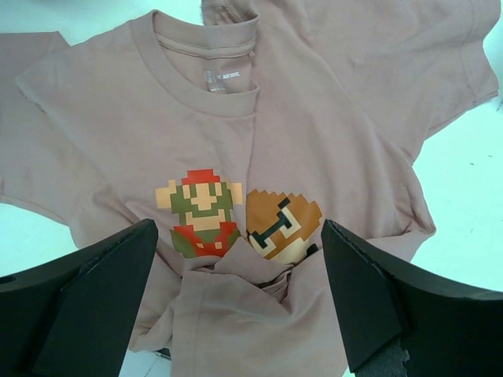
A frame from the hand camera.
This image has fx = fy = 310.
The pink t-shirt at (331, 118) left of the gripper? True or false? False.
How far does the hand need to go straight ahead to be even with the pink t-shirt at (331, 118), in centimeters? Around 18.1 centimeters.
